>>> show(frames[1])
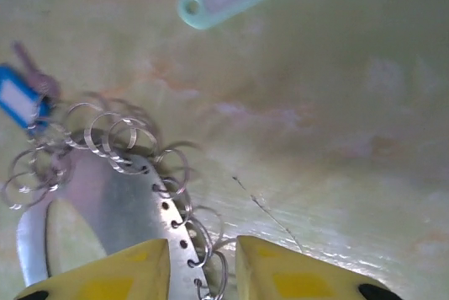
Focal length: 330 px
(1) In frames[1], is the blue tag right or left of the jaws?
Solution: left
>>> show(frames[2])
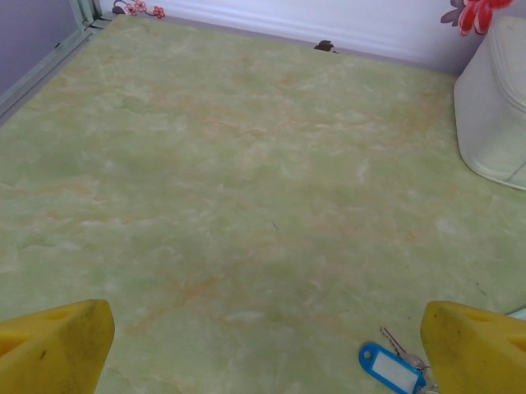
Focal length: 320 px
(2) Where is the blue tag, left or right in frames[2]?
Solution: right
